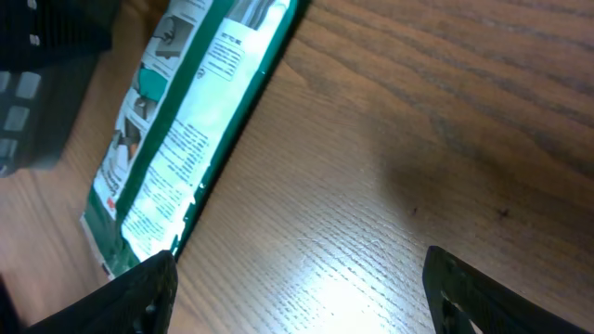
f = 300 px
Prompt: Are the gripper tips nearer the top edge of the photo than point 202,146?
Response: No.

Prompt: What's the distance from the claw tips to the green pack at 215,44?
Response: 181 millimetres.

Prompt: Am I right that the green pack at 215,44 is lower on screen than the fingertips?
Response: No.

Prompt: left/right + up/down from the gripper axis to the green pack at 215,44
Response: Left by 57 millimetres, then up by 60 millimetres.

